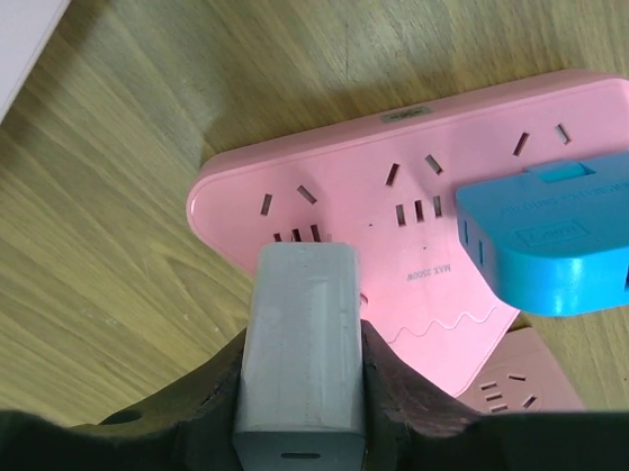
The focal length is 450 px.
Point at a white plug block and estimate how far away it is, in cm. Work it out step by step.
Pixel: (298, 437)
Edges: (242, 373), (362, 376)
Span in the image = sqrt((362 - 242)^2 + (376 - 373)^2) = 120 px
Real span ≈ 2.8 cm
Depth = focal length * real span / span in the image = 450 * 2.8 / 120 = 10.5 cm
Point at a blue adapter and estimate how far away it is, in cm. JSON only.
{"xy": [566, 238], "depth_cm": 10.5}
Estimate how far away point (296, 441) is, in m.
0.098
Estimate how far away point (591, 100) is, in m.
0.137
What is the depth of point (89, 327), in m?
0.209
